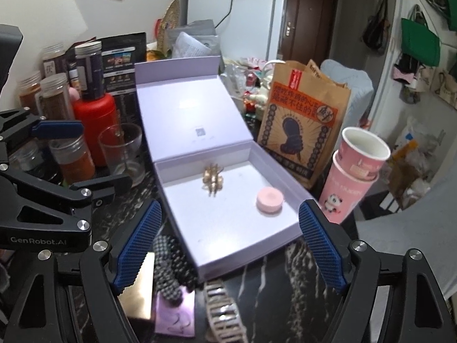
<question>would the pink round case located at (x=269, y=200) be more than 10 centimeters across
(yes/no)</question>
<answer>no</answer>
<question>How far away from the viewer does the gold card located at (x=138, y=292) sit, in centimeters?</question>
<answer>Along the camera's viewing axis, the gold card located at (x=138, y=292) is 20 centimeters out.</answer>
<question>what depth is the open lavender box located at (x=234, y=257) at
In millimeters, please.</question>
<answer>The open lavender box located at (x=234, y=257) lies at roughly 262 millimeters from the camera.</answer>
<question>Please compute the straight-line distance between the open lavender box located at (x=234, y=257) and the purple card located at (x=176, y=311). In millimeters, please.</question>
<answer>A string stretched from the open lavender box located at (x=234, y=257) to the purple card located at (x=176, y=311) would measure 111 millimeters.</answer>
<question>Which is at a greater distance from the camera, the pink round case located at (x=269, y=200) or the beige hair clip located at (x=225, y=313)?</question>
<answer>Checking the pink round case located at (x=269, y=200) against the beige hair clip located at (x=225, y=313), the farther from the camera turns out to be the pink round case.</answer>
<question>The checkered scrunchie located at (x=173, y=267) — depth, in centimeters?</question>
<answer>The distance between the lens and the checkered scrunchie located at (x=173, y=267) is 25 centimeters.</answer>
